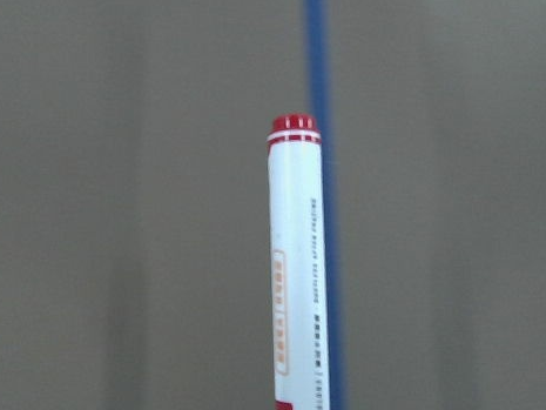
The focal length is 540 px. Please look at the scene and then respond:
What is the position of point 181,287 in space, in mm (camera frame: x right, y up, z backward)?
(-44, -39, -258)

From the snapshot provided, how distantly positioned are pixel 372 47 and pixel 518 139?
3.39 inches

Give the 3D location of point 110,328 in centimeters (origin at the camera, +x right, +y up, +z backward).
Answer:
(-7.6, -5.8, -25.4)

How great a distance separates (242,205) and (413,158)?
88 mm

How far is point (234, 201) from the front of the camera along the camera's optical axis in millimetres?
262

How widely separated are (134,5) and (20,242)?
12.4 cm

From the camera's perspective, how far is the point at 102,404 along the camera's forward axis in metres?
0.25

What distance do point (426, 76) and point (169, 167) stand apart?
0.13m

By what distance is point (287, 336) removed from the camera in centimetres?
14.3

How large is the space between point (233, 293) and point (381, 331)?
0.07 m

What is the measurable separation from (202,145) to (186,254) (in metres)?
0.05

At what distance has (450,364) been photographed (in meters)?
0.27

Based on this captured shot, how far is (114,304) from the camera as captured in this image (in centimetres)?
25.5

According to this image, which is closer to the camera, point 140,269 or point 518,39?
point 140,269

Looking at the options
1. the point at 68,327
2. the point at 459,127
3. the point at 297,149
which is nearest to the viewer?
the point at 297,149

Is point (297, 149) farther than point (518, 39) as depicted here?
No

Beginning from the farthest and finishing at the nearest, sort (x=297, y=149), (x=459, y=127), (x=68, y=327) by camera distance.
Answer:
(x=459, y=127)
(x=68, y=327)
(x=297, y=149)

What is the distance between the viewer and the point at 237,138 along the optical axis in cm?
26.3

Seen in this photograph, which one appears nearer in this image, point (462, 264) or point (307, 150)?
point (307, 150)

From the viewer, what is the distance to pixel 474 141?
273 millimetres

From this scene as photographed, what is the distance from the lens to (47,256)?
0.830 feet

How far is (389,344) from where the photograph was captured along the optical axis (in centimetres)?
26.6

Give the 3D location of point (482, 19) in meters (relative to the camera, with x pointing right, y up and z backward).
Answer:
(0.104, 0.092, -0.276)
